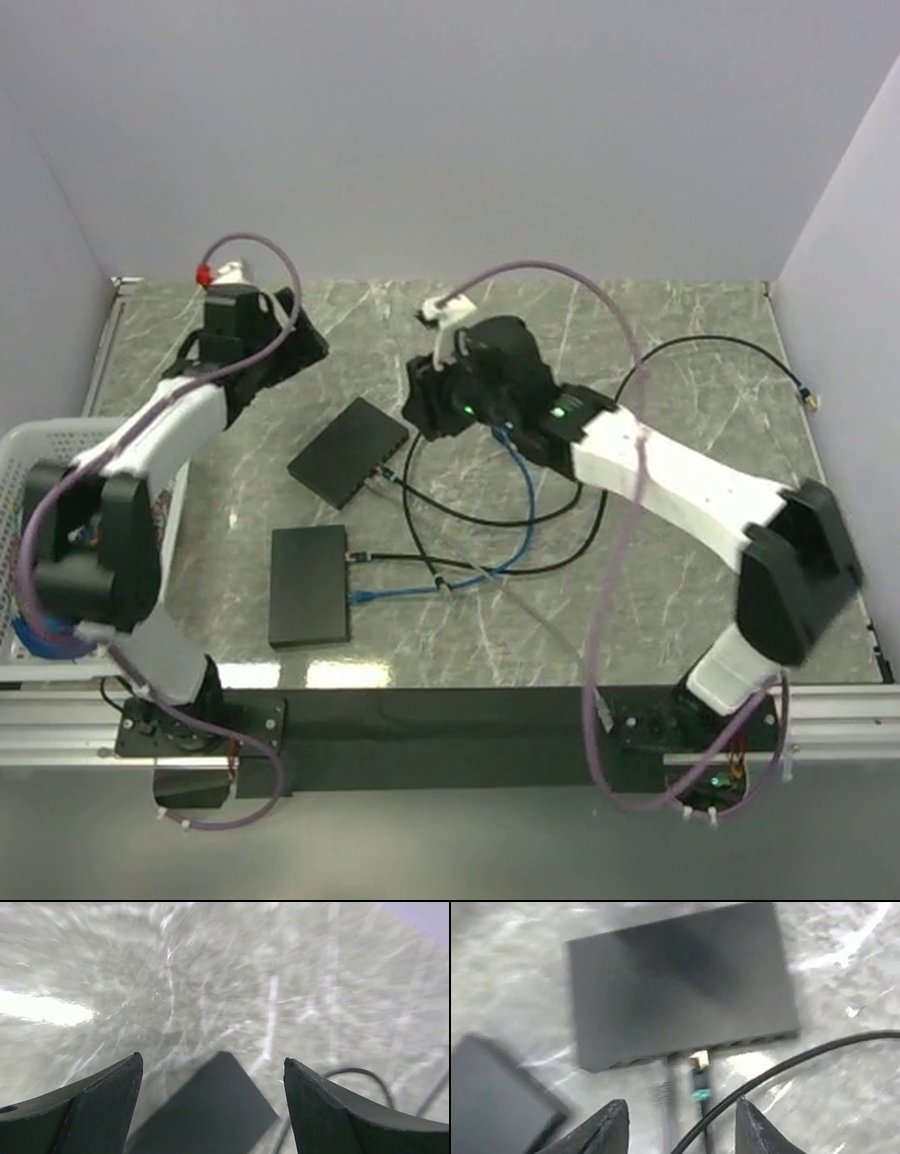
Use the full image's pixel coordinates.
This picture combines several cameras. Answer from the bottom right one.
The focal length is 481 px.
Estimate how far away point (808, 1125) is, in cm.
33.0
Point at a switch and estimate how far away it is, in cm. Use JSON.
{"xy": [682, 982], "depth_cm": 33.9}
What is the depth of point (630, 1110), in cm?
35.5
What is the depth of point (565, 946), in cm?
36.4
